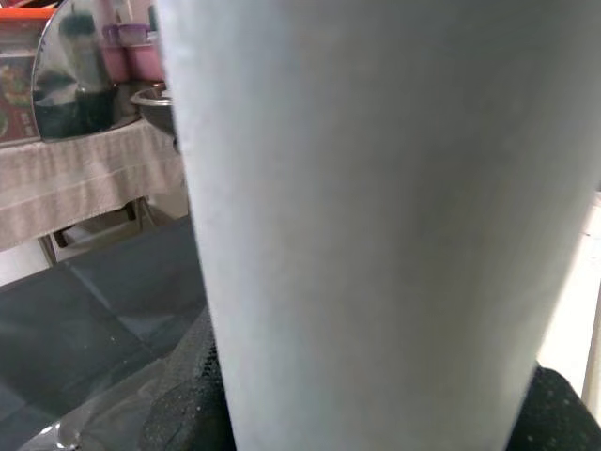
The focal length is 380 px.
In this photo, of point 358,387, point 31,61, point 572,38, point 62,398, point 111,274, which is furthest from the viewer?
point 31,61

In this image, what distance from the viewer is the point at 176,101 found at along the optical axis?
0.175ft

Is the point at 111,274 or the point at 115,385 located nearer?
the point at 115,385

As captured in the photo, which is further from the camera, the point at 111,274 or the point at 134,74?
the point at 134,74

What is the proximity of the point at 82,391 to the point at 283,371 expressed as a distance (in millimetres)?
299

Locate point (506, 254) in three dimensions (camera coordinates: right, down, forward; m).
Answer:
(0.029, 0.004, 0.052)

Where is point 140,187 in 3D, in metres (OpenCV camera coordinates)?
(-0.439, -0.096, 1.041)

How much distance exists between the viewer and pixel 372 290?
0.053 metres

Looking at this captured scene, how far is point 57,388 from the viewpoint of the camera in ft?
0.960

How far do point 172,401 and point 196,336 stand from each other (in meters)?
0.012

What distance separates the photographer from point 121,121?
972mm

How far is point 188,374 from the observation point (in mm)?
66

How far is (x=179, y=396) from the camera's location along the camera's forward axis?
6.4 centimetres

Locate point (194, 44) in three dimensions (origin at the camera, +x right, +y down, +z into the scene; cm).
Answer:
(-1.3, -2.2, 4.6)

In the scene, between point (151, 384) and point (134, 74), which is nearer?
point (151, 384)

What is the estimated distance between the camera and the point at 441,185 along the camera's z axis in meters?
0.047

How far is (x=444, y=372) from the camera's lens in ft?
0.194

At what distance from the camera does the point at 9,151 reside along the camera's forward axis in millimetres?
822

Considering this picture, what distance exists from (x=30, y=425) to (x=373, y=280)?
0.322m

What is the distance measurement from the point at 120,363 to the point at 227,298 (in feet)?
1.000

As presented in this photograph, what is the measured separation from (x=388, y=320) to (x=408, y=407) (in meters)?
0.018

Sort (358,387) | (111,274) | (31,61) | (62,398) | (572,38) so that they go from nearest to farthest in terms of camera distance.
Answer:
(572,38)
(358,387)
(62,398)
(111,274)
(31,61)

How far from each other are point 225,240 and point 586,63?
0.050 m
